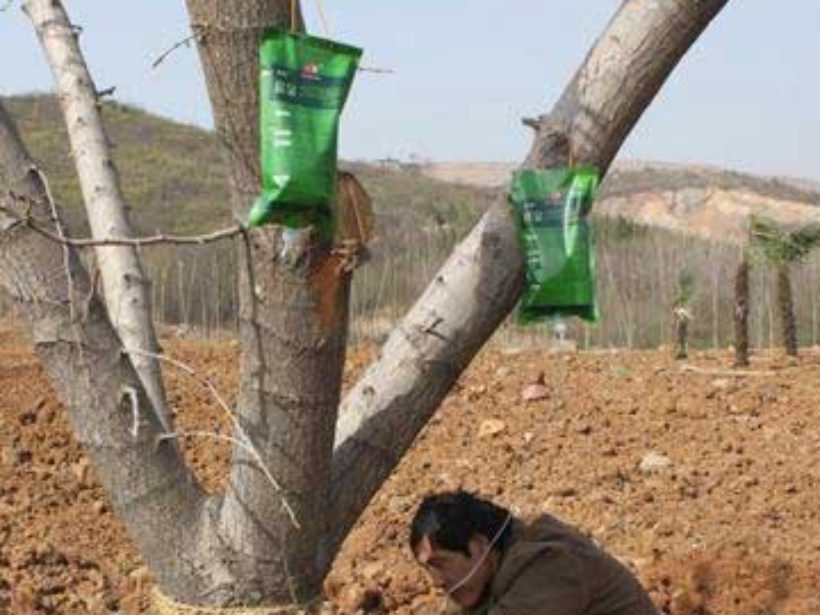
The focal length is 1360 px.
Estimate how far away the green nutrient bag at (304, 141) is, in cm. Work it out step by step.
Edge pixels: (312, 35), (294, 228)
Real size ≈ 28.7 cm
Apparent size = sqrt((312 - 294)^2 + (228 - 35)^2) = 194 px
Depth = focal length * real size / apparent size = 1360 * 28.7 / 194 = 201.2 cm
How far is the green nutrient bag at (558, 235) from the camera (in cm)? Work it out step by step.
Edge pixels: (555, 167), (557, 319)
Real size ≈ 27.3 cm
Apparent size = sqrt((557 - 555)^2 + (319 - 167)^2) = 152 px
Depth = focal length * real size / apparent size = 1360 * 27.3 / 152 = 244.3 cm
